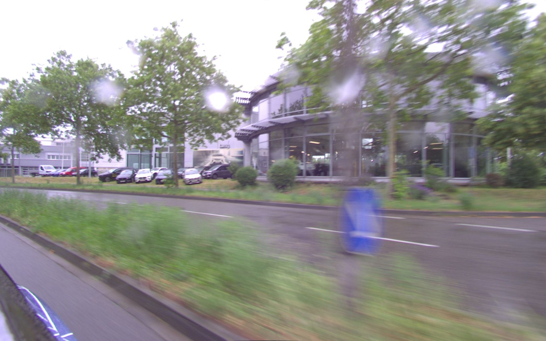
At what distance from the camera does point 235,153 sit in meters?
39.7

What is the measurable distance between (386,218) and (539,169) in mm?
17689

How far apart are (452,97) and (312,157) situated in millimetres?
40451

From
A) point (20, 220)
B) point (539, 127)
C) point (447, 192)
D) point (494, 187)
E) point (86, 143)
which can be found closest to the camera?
point (20, 220)

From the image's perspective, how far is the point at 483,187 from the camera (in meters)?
19.2

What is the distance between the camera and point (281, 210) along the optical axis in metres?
11.4

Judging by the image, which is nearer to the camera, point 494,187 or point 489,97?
point 489,97

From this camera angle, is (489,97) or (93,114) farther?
(93,114)

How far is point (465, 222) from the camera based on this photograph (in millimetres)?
7941

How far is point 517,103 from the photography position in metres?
14.4

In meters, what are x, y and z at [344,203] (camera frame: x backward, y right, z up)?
(-11.53, 3.07, -1.33)

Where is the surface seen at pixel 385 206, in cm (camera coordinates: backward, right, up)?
(-1019, 418, -130)

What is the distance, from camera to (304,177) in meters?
24.0

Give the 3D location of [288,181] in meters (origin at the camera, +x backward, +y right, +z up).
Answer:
(-19.90, 1.36, -0.79)

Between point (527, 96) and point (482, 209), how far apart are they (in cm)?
835

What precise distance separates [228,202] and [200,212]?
2877 millimetres

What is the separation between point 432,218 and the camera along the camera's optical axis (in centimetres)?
891

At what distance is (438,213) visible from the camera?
938cm

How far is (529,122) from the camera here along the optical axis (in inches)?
532

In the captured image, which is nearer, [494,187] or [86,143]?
[494,187]

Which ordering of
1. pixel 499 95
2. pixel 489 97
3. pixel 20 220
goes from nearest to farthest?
pixel 20 220, pixel 499 95, pixel 489 97

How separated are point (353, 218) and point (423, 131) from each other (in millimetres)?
14932

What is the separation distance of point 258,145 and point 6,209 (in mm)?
21768
